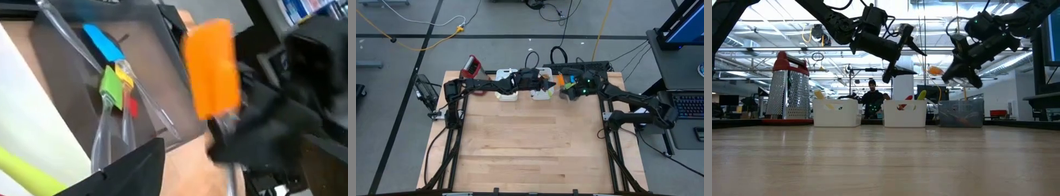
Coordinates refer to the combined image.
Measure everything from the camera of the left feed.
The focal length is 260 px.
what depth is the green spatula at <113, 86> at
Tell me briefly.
10.8 in, roughly.
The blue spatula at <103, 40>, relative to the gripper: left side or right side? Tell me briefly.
Left, no doubt.
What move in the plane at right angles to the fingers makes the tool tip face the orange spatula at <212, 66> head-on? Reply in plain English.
0.3 in left and 0.9 in up to line up with the orange spatula at <212, 66>.
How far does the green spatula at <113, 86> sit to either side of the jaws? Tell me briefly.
Looks like 4.3 in left.
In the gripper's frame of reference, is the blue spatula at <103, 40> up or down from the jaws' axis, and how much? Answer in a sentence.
I'd say 0.6 in up.
